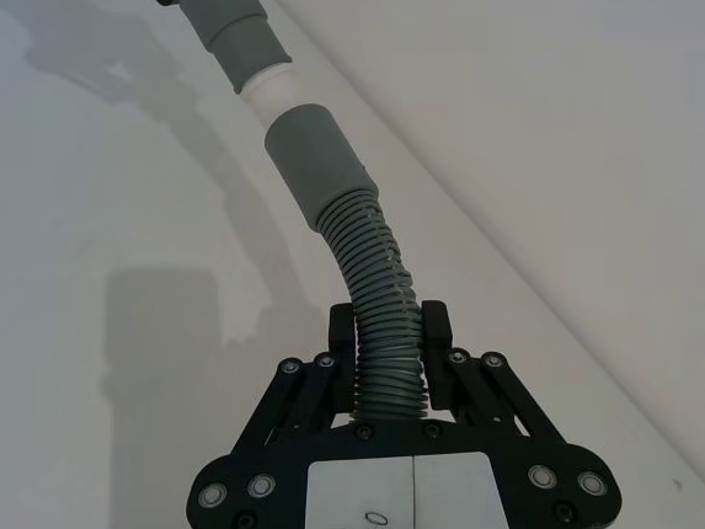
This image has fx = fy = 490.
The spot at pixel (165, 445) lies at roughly 0.23m from the camera.
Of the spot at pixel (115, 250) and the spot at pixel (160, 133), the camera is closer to the spot at pixel (115, 250).
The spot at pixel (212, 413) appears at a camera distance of 0.25m.
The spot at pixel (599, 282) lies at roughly 0.38m from the camera.
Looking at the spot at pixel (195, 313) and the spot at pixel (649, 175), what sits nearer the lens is the spot at pixel (195, 313).
